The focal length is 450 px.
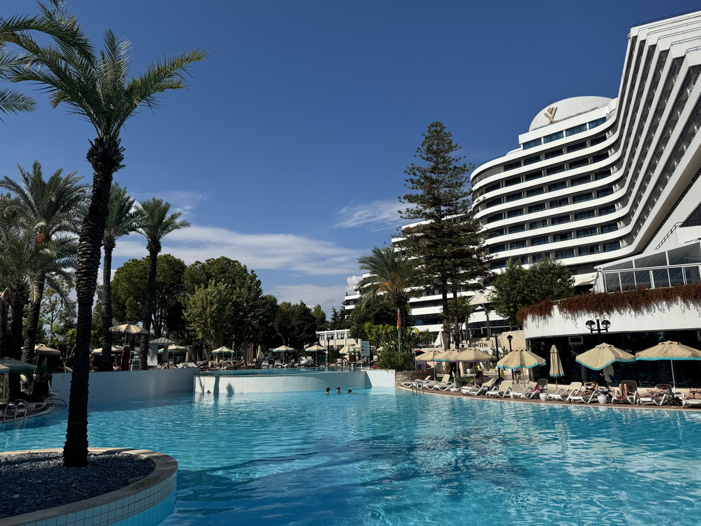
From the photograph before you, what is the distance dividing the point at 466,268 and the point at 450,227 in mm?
3353

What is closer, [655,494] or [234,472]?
[655,494]

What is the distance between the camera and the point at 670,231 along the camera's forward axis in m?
28.1

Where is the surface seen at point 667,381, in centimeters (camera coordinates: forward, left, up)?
(1936, -1354, -504)

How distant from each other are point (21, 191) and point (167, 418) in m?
13.1

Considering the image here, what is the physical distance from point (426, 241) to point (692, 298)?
18333mm

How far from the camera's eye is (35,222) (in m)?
21.4

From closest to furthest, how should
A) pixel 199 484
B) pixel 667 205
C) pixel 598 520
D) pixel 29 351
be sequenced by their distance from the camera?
pixel 598 520 → pixel 199 484 → pixel 29 351 → pixel 667 205

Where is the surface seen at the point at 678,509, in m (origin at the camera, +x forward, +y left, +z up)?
(6.91, -4.99, -3.75)

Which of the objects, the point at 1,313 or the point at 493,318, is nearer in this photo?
the point at 1,313

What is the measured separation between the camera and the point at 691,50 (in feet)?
79.7

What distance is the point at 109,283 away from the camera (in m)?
26.0

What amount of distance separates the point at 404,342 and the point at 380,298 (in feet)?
101

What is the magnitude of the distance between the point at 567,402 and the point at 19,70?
20165 millimetres

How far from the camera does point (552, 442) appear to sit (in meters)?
11.9

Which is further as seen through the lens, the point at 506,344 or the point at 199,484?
the point at 506,344

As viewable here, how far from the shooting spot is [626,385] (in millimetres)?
18172

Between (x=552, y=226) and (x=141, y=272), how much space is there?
49881 millimetres

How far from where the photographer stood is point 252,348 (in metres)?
65.5

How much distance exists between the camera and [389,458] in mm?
10641

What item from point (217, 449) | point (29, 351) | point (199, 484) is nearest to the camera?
point (199, 484)

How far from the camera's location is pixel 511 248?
198 ft

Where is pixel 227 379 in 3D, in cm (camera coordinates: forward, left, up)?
(2803, 759, -721)
